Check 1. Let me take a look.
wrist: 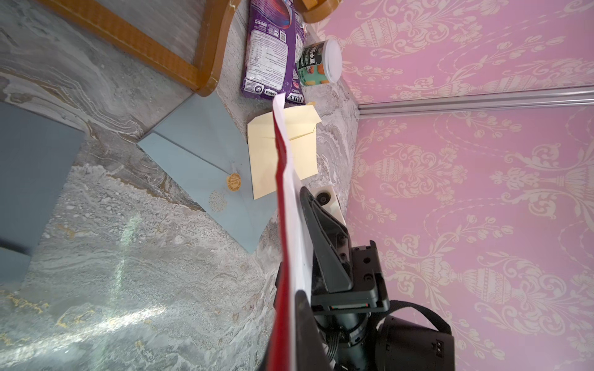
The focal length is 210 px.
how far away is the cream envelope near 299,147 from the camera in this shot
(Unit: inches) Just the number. 17.2
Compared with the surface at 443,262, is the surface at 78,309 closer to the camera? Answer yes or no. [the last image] yes
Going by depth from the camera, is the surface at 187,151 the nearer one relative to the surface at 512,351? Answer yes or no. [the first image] yes
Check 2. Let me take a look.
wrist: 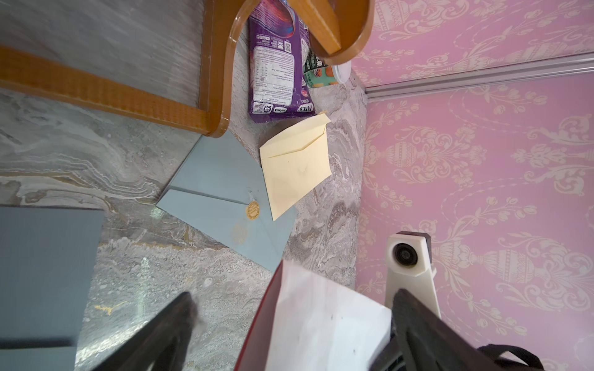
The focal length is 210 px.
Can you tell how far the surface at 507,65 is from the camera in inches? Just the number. 21.3
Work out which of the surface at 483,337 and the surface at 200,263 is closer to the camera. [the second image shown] surface at 200,263
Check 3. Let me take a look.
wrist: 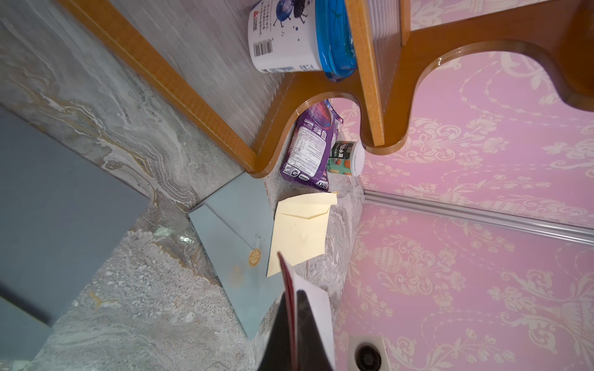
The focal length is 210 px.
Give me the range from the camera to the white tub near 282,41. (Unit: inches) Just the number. 7.7
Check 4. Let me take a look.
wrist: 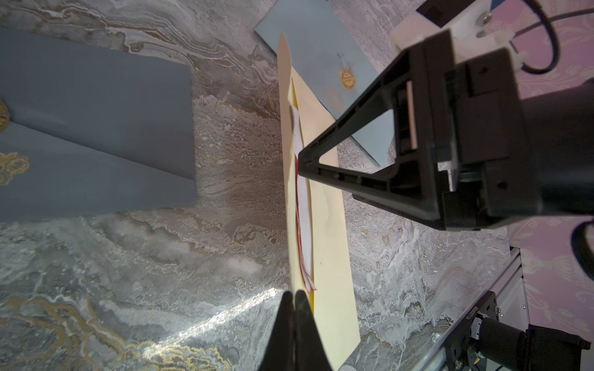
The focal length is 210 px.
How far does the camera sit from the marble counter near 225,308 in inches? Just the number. 7.1
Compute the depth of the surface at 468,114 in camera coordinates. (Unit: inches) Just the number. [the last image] 3.4
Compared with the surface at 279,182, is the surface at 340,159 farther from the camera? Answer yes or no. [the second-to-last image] yes
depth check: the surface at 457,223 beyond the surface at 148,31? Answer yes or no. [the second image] yes
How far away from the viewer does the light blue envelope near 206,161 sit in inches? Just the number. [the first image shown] 10.3
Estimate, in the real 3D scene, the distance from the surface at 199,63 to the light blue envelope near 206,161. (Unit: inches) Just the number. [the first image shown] 4.1
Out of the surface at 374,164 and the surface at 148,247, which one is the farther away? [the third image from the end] surface at 374,164
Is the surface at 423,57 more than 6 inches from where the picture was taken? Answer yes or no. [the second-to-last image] yes
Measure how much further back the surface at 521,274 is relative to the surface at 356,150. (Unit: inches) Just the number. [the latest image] 11.2
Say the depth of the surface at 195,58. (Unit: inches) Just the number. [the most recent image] 7.1
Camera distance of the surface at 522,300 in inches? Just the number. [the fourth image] 21.6
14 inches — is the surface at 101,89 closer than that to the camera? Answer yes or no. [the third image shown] yes
